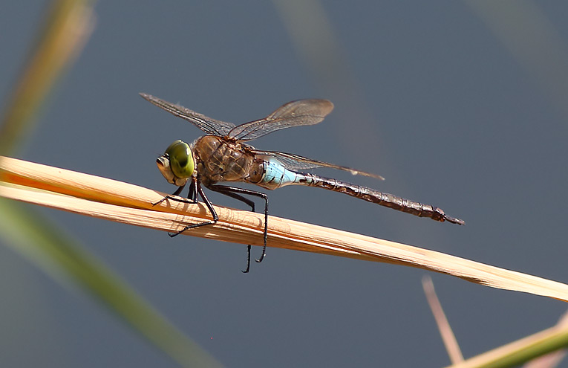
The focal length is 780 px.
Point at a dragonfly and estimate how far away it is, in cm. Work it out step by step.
Position in the image: (260, 164)
Opposite edges: (166, 149), (462, 220)
Size in pixels = sqrt((462 - 166)^2 + (220 - 149)^2) = 304 px
Real size ≈ 6.8 cm
Distance from the camera = focal length * real size / size in pixels = 780 * 6.8 / 304 = 17.4 cm
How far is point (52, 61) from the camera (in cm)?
10.6
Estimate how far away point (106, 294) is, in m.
0.106
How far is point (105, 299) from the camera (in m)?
0.106
